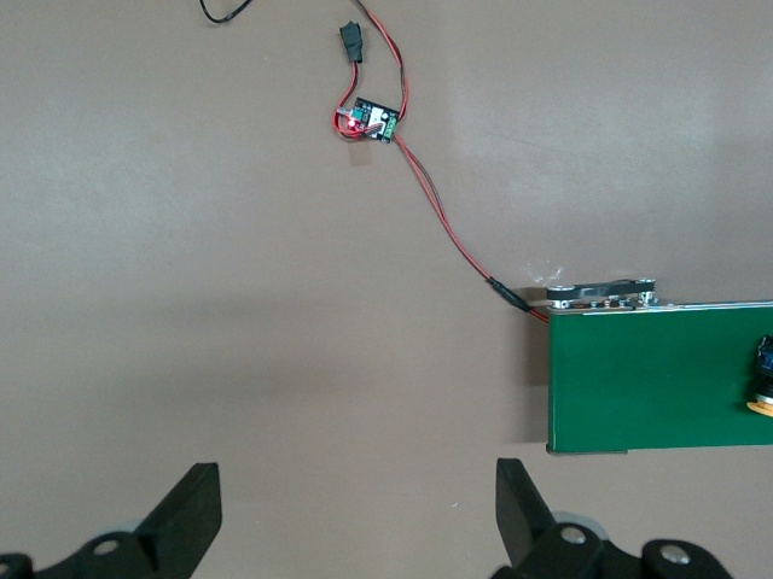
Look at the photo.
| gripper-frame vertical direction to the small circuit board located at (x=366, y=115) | up |
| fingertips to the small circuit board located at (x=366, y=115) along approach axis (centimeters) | 35.5 |
